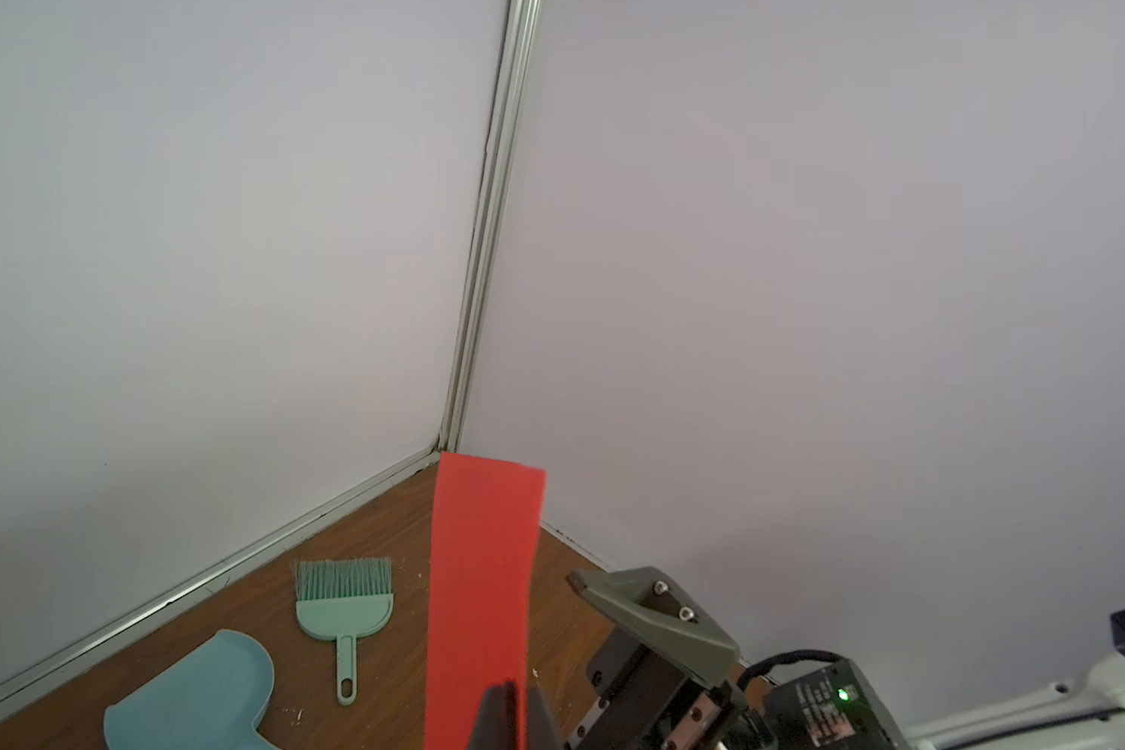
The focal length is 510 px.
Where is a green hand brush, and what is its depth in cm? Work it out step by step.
Pixel: (343, 589)
Edges: (342, 561), (350, 703)
Size in the image = √((350 − 342)² + (703 − 561)²) = 142 px
Physical size ≈ 16.9 cm
Depth = focal length × physical size / size in the image = 510 × 16.9 / 142 = 60.7 cm
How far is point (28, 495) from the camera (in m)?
0.448
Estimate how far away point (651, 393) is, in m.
0.713
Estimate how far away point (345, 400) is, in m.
0.715
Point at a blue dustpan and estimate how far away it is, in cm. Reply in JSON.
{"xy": [183, 724], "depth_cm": 50.5}
